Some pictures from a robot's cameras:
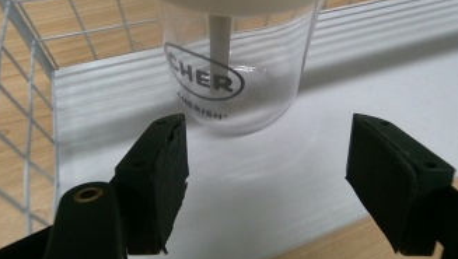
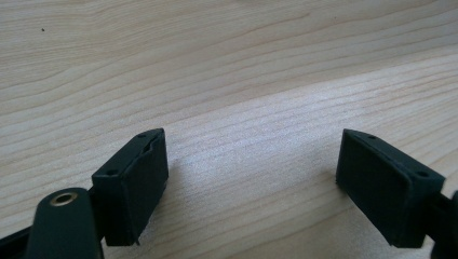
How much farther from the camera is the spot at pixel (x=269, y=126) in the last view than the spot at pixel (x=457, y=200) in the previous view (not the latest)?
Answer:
5.3 cm
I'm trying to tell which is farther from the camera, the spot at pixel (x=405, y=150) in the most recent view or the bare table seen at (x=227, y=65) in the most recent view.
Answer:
the bare table seen at (x=227, y=65) in the most recent view
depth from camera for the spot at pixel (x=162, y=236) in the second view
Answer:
9.2 cm
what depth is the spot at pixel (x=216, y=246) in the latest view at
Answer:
9.0 cm
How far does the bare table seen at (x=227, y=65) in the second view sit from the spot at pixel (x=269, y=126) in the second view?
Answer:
4.6 cm
